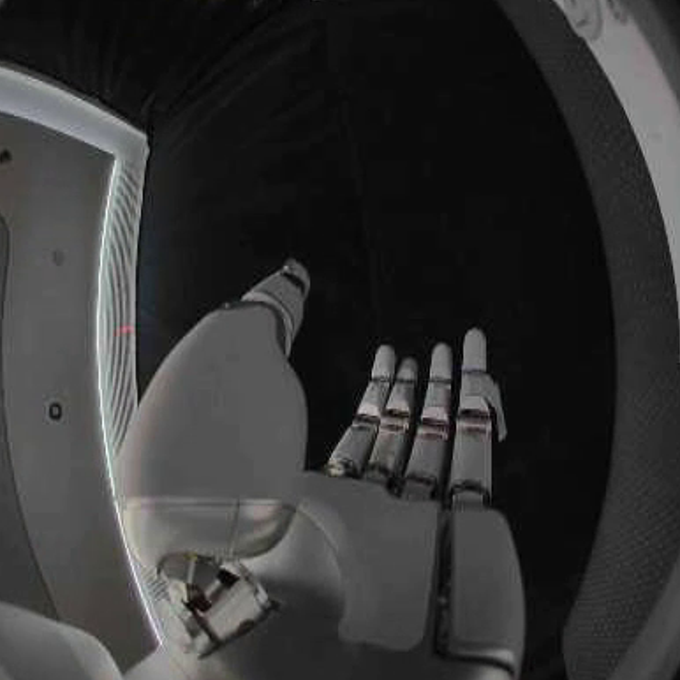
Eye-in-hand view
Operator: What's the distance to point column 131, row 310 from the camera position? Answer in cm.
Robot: 98.2 cm
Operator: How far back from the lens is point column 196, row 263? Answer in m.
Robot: 0.883 m
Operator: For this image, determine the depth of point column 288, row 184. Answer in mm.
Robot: 704 mm
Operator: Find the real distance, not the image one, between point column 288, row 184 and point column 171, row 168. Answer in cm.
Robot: 88.8 cm
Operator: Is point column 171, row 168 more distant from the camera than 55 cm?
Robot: yes
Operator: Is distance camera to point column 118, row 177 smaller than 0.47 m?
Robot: no
